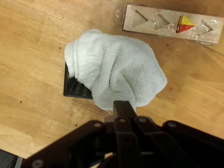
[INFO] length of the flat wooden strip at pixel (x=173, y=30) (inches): 8
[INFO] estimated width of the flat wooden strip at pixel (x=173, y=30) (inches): 2
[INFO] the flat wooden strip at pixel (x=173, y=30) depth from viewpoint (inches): 15
